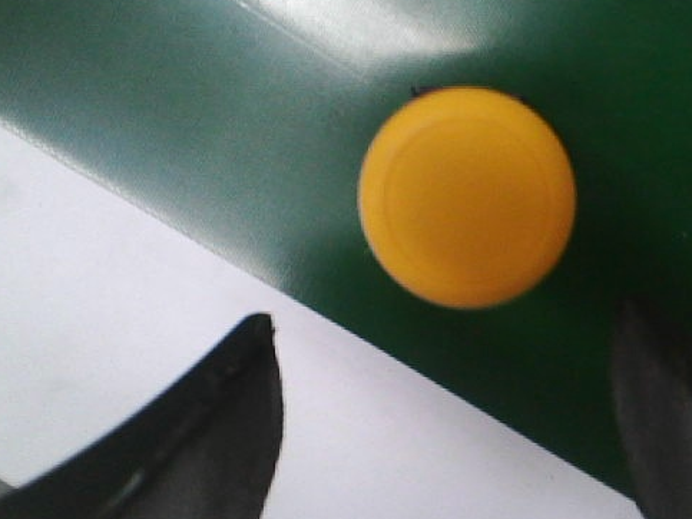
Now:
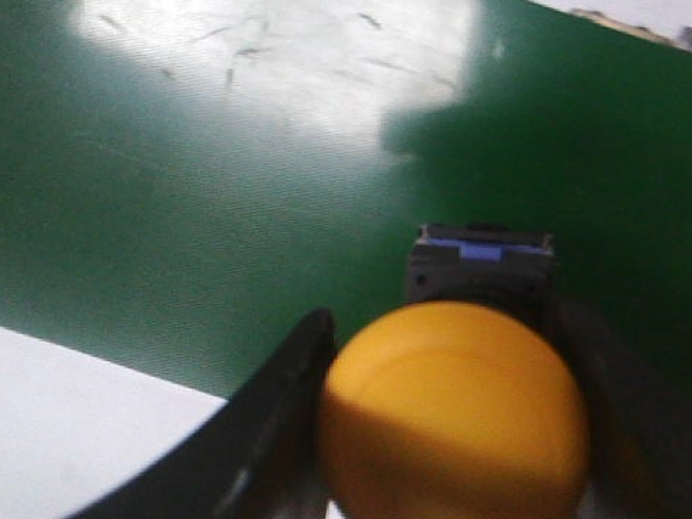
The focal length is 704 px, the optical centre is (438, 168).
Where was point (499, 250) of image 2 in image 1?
moved
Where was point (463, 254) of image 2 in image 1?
moved
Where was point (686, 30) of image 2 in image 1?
out of view
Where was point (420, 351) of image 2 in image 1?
moved
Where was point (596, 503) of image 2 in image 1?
on the gripper
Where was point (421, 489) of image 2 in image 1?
moved
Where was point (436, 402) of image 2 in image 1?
moved
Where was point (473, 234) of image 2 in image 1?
moved
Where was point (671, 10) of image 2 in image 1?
out of view
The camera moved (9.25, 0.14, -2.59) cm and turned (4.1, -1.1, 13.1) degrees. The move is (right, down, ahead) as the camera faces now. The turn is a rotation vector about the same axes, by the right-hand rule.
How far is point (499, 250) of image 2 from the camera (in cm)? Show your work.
Same point in image 1: it moved, so can't triangulate
Depth by eye ≈ 11.9 cm
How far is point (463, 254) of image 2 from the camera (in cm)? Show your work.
Same point in image 1: it moved, so can't triangulate
Depth by eye ≈ 11.8 cm
